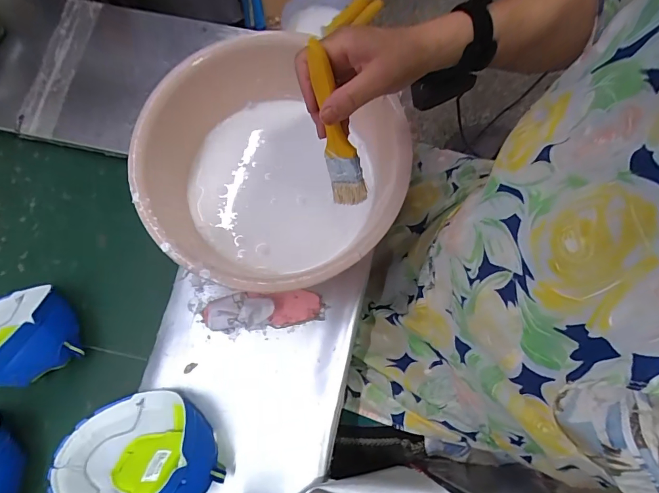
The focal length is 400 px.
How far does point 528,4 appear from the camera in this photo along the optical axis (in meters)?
0.374

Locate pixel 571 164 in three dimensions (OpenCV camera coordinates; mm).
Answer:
(152, -52, 252)

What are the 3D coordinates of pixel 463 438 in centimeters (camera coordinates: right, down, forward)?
(15.8, 22.7, 47.0)

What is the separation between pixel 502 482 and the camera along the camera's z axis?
0.468 metres

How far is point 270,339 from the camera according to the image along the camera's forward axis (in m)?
0.519

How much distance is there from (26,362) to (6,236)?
0.748 ft

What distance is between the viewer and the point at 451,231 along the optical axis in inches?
14.51

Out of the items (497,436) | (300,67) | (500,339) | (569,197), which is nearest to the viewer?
(569,197)

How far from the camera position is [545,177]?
27.0cm

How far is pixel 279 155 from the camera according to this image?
541 mm

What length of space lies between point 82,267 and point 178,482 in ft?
1.094

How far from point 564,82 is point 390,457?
1.560ft

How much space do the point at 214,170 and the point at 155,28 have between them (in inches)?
10.85

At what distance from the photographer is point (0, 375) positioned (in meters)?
0.453

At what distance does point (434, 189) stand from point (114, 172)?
0.478m

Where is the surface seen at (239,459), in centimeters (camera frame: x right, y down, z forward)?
(-10.9, 26.1, 48.5)

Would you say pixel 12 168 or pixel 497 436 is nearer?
pixel 497 436

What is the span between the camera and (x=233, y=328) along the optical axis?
1.697 feet

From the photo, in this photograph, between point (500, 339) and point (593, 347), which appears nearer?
point (593, 347)

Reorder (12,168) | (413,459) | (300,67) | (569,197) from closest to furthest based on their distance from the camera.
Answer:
1. (569,197)
2. (300,67)
3. (413,459)
4. (12,168)

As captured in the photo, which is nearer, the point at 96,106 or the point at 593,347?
the point at 593,347

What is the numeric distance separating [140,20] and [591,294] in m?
0.709

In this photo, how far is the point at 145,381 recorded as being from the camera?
505 mm
